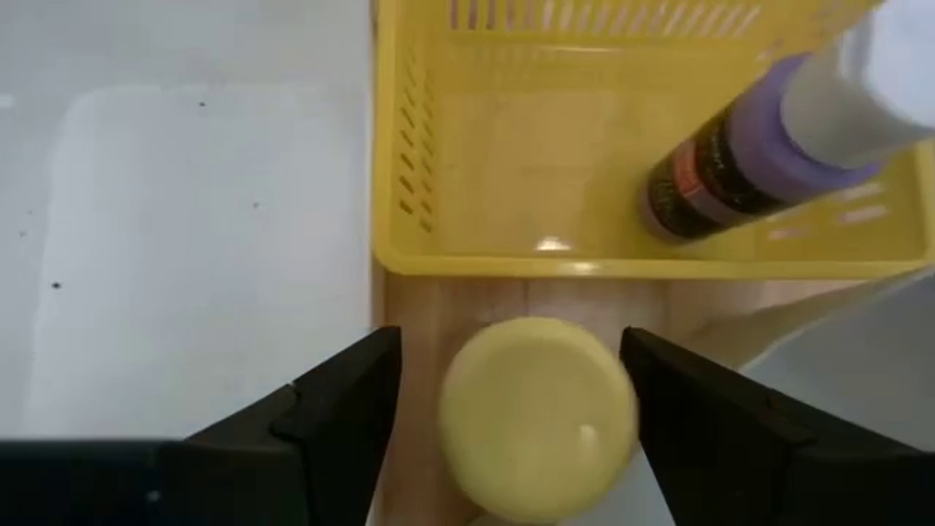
Is the TCP nearer the yellow paint bottle seen at (538,417) or the purple bottle seen at (760,146)?
=> yellow paint bottle
